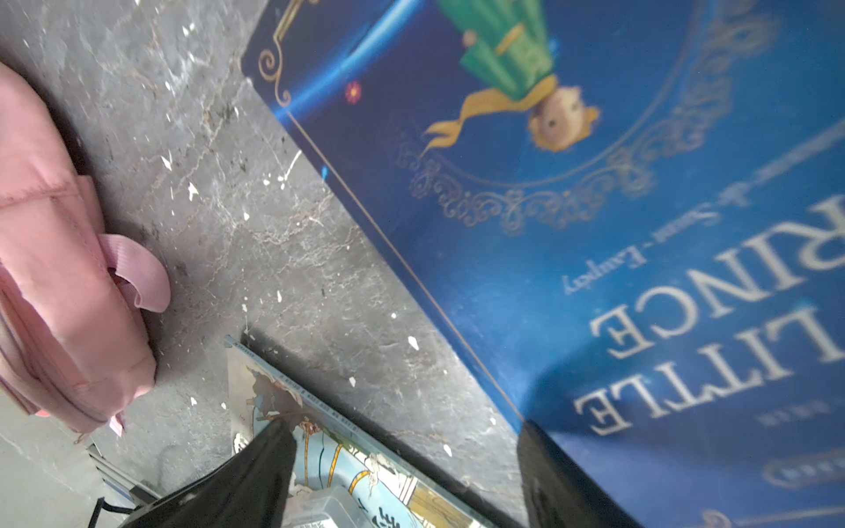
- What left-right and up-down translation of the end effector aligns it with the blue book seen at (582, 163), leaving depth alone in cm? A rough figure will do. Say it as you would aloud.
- right by five centimetres, then up by seven centimetres
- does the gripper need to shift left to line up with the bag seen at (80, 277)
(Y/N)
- Y
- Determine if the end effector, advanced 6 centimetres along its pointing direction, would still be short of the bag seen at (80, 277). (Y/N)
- Y
